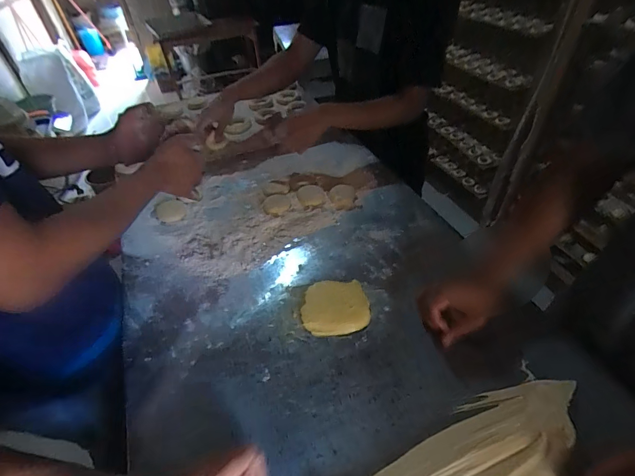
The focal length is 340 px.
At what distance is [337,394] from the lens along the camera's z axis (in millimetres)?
475

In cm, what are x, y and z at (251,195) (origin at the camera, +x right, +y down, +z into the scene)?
(-15.6, -10.0, 81.3)

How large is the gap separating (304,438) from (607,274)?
0.472 metres

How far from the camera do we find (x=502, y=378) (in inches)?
19.01

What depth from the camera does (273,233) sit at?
71.0 cm

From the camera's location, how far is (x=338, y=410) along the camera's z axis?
0.459 meters

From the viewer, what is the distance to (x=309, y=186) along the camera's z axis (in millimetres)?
795

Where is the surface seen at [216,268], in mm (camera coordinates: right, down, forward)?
(-190, 57, 650)

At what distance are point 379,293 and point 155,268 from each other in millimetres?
430

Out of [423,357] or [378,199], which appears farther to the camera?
[378,199]

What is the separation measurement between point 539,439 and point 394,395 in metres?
0.171

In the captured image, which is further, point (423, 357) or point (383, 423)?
point (423, 357)

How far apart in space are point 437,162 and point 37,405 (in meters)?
2.143

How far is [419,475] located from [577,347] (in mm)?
307

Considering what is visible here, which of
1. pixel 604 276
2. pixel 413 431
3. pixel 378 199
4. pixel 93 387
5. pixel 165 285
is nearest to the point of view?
pixel 413 431

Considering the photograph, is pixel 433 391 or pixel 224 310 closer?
pixel 433 391

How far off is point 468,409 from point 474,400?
0.048 ft

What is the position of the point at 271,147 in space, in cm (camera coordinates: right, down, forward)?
(-12.3, -23.9, 90.8)

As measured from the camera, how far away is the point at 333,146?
3.146 feet

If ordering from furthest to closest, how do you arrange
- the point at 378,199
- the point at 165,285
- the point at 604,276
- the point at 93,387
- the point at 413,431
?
the point at 378,199
the point at 165,285
the point at 93,387
the point at 604,276
the point at 413,431

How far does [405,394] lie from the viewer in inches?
18.66

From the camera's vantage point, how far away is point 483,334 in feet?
1.660

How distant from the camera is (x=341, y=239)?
0.685 m
